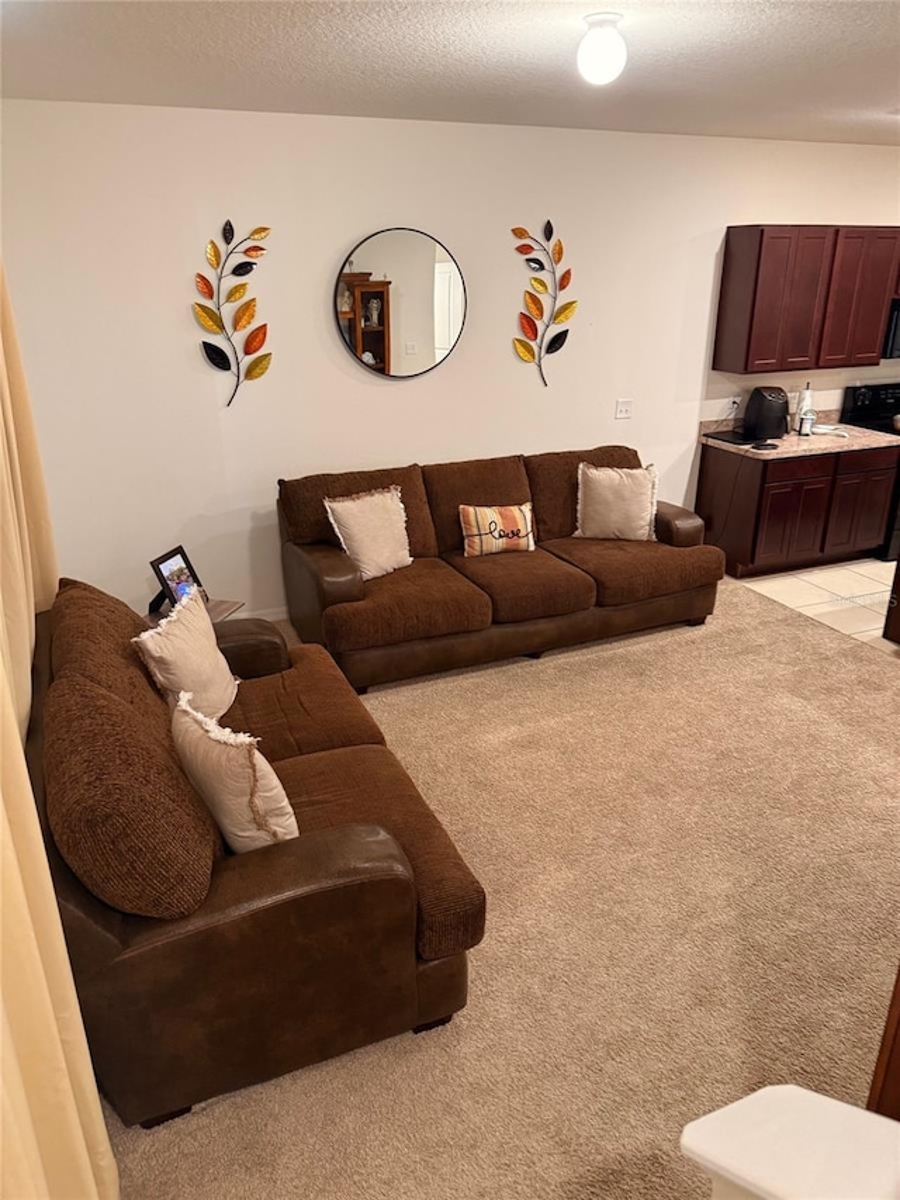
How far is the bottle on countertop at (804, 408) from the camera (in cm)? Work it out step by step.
Opposite edges: (808, 381), (803, 436)
Real span ≈ 36.5 cm
Span in pixels = √((808 − 803)² + (436 − 381)²) = 55 px
Focal length ≈ 830 px
Distance from the camera = focal length × real span / span in pixels = 830 × 36.5 / 55 = 550.8 cm
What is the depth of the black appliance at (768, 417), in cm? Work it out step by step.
Opposite edges: (765, 386), (765, 442)
Real span ≈ 35.2 cm
Span in pixels = 442 − 386 = 56 px
Distance from the camera = focal length × real span / span in pixels = 830 × 35.2 / 56 = 521.7 cm
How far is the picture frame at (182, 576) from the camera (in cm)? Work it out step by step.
Opposite edges: (176, 547), (205, 603)
Real span ≈ 29.2 cm
Span in pixels = √((205 − 176)² + (603 − 547)²) = 63 px
Distance from the camera = focal length × real span / span in pixels = 830 × 29.2 / 63 = 384.7 cm
